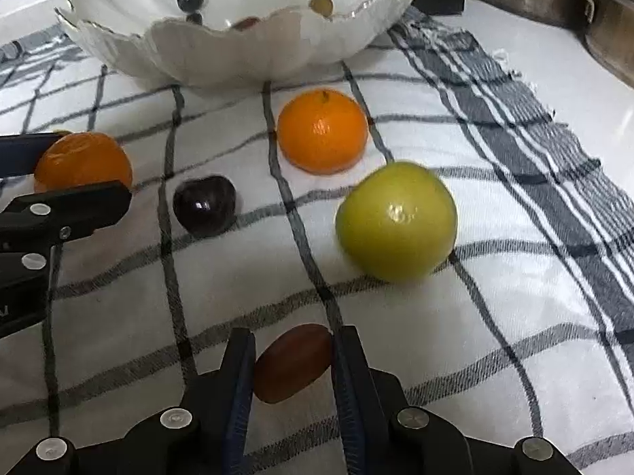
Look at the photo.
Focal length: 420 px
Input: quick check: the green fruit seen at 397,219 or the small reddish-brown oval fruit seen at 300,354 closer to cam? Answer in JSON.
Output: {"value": "small reddish-brown oval fruit"}
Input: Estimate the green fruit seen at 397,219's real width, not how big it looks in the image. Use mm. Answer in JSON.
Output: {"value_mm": 45}
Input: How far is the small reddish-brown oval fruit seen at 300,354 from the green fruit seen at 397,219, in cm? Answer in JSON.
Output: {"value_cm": 6.0}
